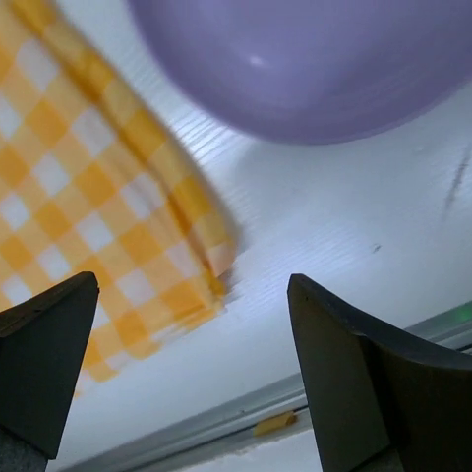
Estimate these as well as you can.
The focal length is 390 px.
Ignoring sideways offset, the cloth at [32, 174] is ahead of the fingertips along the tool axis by 13.0 centimetres.
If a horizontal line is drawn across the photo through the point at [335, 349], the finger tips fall above it.
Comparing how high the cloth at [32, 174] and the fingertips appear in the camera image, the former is higher.
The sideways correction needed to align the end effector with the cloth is 12.1 centimetres left.
